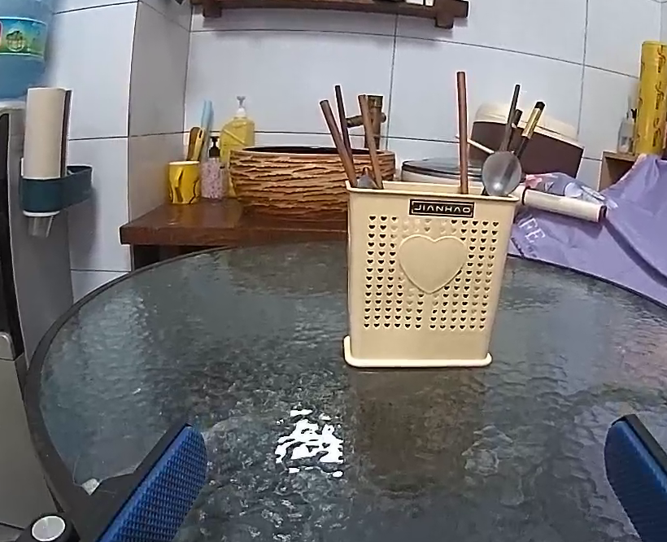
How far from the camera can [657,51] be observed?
3.701ft

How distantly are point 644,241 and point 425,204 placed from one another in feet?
2.499

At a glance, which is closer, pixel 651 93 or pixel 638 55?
pixel 651 93

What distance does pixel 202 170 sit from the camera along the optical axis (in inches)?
50.24

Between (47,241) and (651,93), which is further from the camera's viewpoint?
(651,93)

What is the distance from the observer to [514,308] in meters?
0.594

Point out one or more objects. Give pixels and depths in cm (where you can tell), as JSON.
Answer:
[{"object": "cream perforated plastic holder", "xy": [420, 286], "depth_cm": 41.6}, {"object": "metal spoon", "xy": [499, 174], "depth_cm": 41.8}, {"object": "round dark glass bench", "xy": [213, 333]}]

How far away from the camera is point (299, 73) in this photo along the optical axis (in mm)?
1350

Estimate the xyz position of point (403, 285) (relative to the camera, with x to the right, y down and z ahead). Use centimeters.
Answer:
(5.8, 1.2, 41.6)

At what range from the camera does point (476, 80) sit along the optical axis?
53.25 inches

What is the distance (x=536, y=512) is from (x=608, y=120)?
149.1cm

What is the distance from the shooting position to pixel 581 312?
0.584 metres

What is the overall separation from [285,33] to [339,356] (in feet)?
3.787

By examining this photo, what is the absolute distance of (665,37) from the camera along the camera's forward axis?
1.244 metres

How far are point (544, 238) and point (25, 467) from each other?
49.15 inches

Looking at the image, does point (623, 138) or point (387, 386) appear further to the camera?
point (623, 138)

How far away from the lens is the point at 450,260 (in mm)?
408

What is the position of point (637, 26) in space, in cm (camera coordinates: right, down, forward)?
(96.9, -82.5, 127.8)
